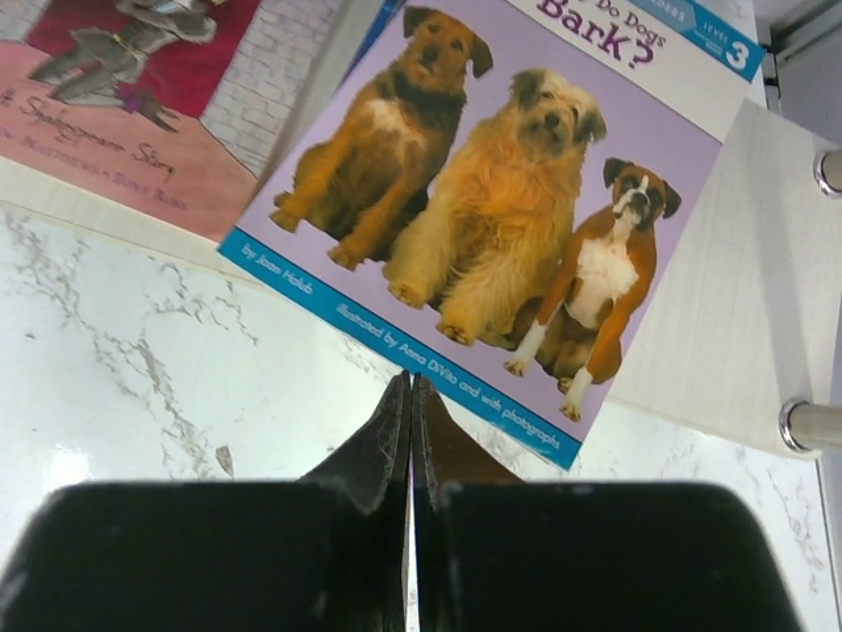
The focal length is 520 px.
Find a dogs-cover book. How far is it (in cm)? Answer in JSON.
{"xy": [480, 210], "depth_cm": 20.3}
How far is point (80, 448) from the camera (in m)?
0.246
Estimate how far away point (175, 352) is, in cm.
26.2
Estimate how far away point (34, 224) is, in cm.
25.1
